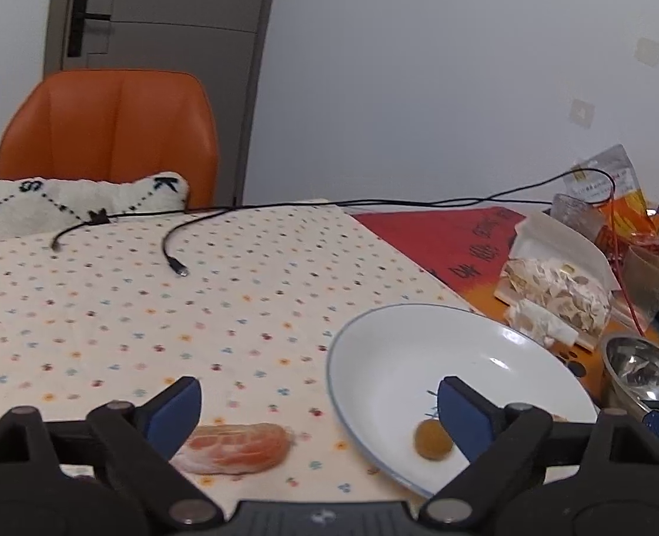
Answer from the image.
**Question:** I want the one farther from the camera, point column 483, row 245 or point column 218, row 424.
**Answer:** point column 483, row 245

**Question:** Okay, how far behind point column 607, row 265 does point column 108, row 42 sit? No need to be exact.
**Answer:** 90cm

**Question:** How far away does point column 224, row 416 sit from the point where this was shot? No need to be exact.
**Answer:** 27cm

